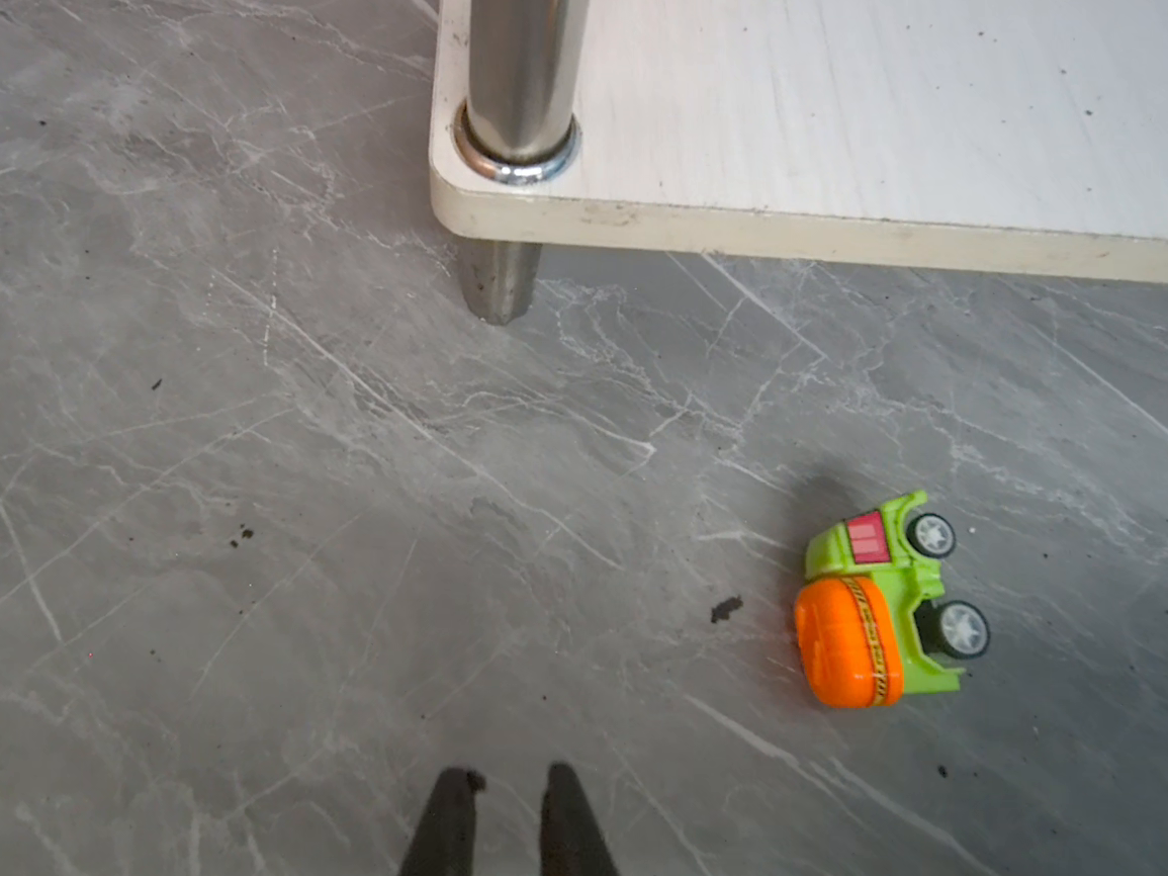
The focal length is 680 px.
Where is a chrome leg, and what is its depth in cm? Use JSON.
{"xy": [495, 262], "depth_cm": 19.4}
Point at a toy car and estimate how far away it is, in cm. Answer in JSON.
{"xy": [872, 620], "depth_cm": 16.7}
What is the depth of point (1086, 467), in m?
0.218
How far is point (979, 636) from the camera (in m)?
0.164
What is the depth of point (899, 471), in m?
0.212
